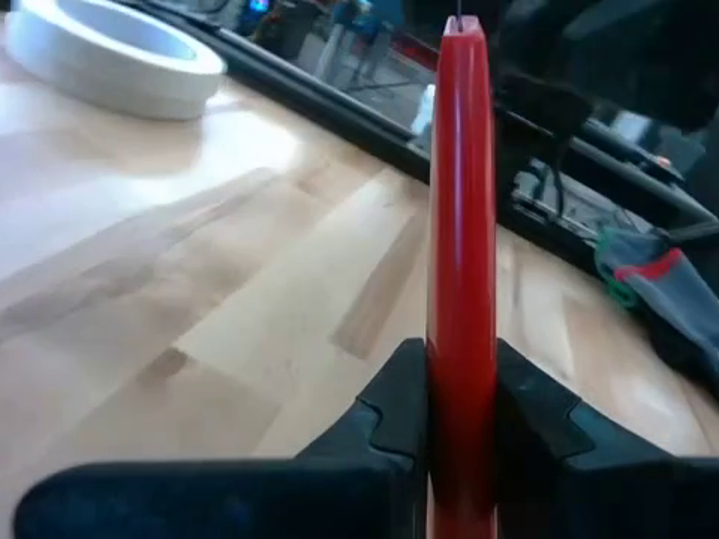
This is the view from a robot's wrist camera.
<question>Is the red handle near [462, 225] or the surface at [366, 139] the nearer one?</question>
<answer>The red handle near [462, 225]</answer>
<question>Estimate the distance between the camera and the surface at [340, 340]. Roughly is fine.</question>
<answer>Approximately 211 mm</answer>
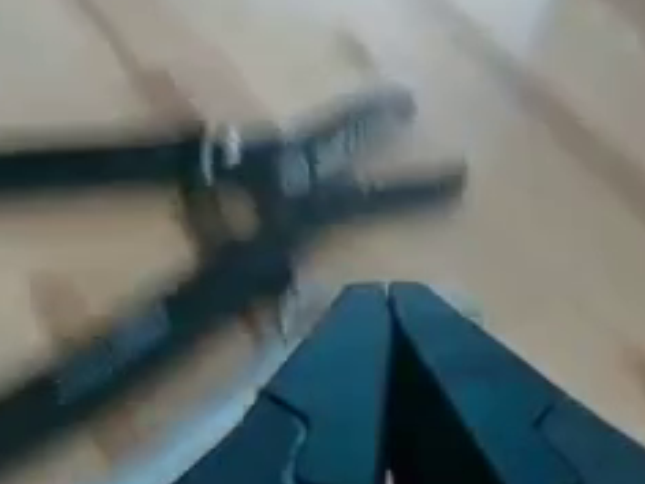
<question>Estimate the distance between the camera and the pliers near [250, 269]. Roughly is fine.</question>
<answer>Approximately 231 mm</answer>
